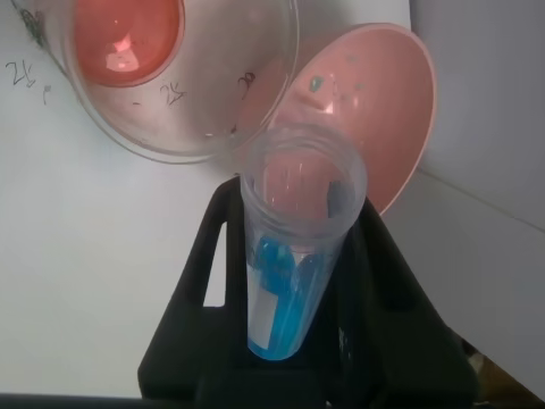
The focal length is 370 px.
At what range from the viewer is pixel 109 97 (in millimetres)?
206

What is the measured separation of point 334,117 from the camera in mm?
301

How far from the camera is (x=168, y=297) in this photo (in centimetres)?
30.7

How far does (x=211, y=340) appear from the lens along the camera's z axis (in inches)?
2.86

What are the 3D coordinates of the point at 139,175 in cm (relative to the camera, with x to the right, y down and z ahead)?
(-8.8, -1.9, 23.9)

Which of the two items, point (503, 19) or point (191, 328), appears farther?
point (503, 19)

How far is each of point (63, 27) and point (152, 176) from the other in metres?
0.10

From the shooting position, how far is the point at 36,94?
0.608 feet

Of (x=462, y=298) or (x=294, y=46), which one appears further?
(x=462, y=298)

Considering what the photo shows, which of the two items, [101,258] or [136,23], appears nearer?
[136,23]

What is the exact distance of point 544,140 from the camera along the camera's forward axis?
0.960 feet

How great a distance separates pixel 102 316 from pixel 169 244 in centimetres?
7.6

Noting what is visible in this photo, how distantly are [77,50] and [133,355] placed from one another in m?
0.25

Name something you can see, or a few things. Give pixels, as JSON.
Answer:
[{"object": "blue tube", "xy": [298, 243]}]

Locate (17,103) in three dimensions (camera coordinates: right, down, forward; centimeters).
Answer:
(-13.0, -5.1, 18.2)

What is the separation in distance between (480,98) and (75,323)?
370 mm

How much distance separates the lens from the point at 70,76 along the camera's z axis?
19.0 cm

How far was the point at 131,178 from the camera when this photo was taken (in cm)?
23.7
